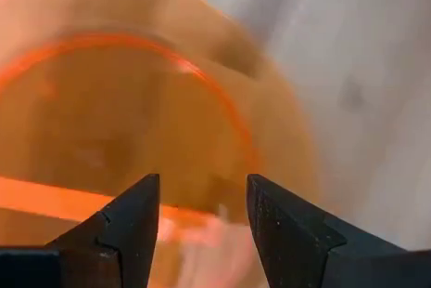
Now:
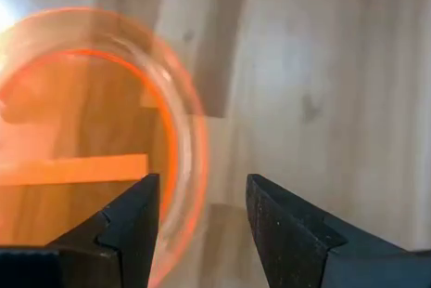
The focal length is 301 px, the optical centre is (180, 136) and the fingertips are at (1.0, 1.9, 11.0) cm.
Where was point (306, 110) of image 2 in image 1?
[351, 96]
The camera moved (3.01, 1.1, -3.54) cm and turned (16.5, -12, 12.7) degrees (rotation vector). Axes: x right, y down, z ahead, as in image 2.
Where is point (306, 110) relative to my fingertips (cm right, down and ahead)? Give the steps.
In image 1: (351, 96)
Lens distortion: small
With the camera's turn undone = (351, 96) rotated by (-16.5, 12, -12.7) degrees = (437, 134)
Disparity in x = 437 - 306 = 131 px
Pixels from centre = 437 - 180 = 257 px
Depth = (focal length * move right - pixels from centre * move ahead) / disparity = (301 * 3.01 - 257 * (-3.54)) / 131 = (906.01 - (-909.78)) / 131 = 1815.79 / 131 = 13.9 cm
Right of the camera = (x - centre x) * depth / focal length = (306 - 180) * 13.9 / 301 = 5.8 cm
Down from the camera = (y - centre y) * depth / focal length = (110 - 136) * 13.9 / 301 = -1.2 cm
Offset = (right, down, depth) - fingertips = (5.8, -1.2, 13.9) - (1.0, 1.9, 11.0) = (4.8, -3.1, 2.9) cm
Between the fingers? no
